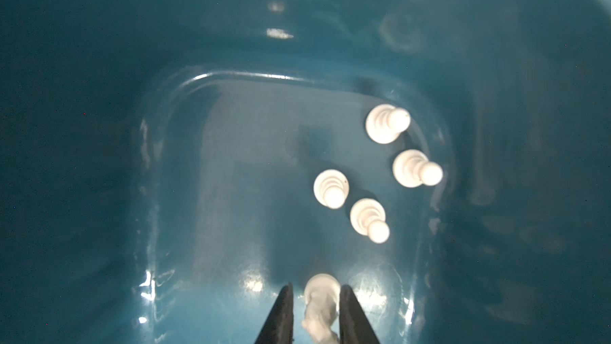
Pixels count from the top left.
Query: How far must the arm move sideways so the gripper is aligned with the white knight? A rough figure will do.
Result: 2 mm to the right
